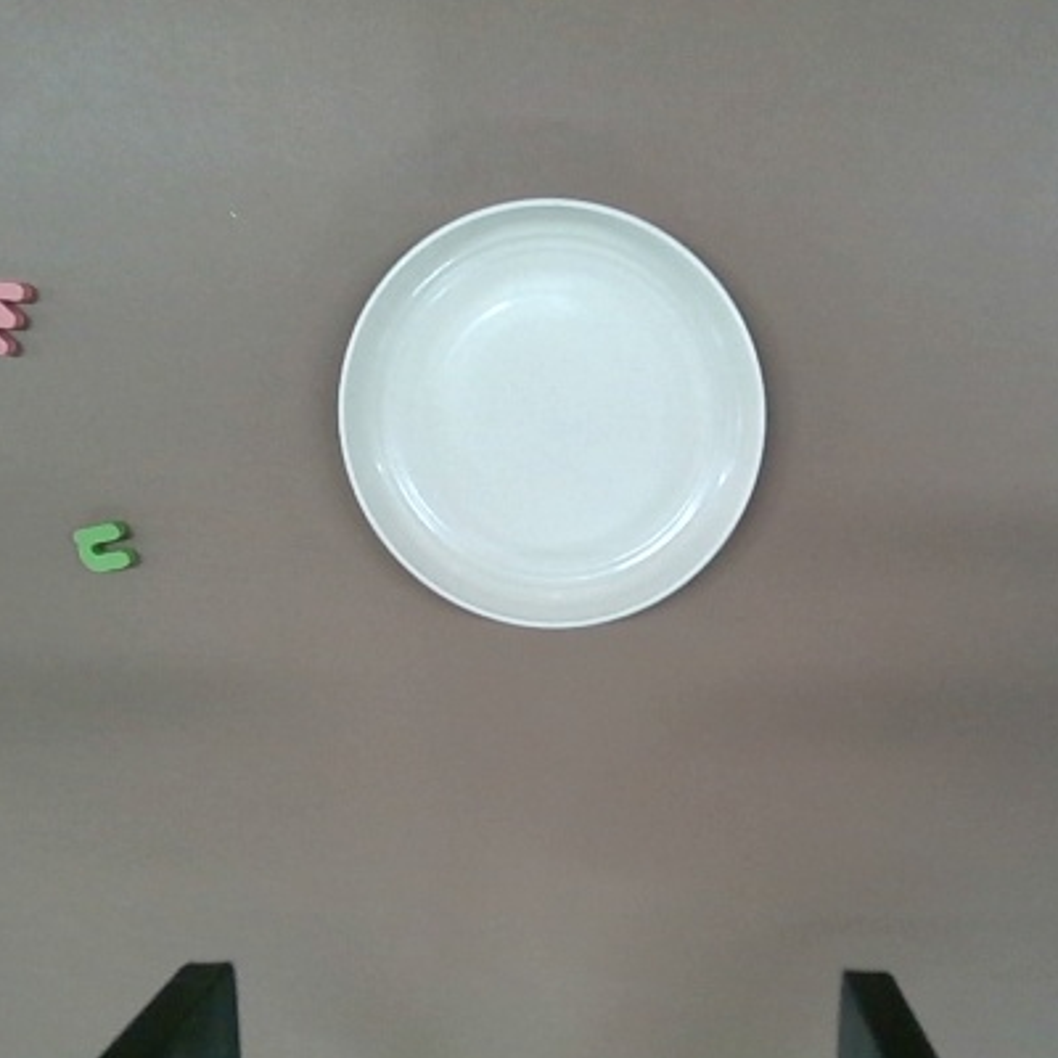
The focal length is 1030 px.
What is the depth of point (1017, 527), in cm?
51.8
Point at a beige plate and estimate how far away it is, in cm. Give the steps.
Position in the image: (556, 411)
Endpoints: (551, 199), (551, 628)
Size in the image = 628 - 199 = 429 px
Real size ≈ 20.0 cm
Depth = focal length * real size / size in the image = 1030 * 20.0 / 429 = 48.0 cm
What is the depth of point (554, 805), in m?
0.571
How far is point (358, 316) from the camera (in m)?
0.485
